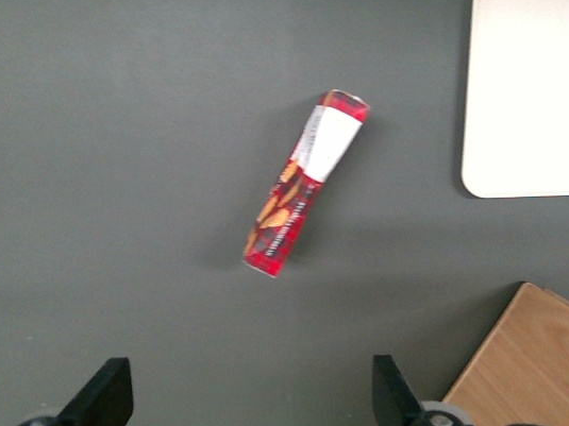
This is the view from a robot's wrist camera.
Is pixel (x=117, y=32) or is pixel (x=450, y=367) the farther one from the camera?
pixel (x=450, y=367)
Compute the norm of the vector from pixel (x=450, y=367) to the tray at (x=542, y=85).
roughly 39.9 cm
depth from camera for the tray at (x=542, y=85)
roughly 51.2 cm
Distance between pixel (x=552, y=108) and pixel (x=115, y=236) please
roughly 58.8 cm
Less than 30 cm between the lens and pixel (x=567, y=79)? Return a boolean.
false
What's the depth to pixel (x=113, y=270)?
roughly 57.0 cm
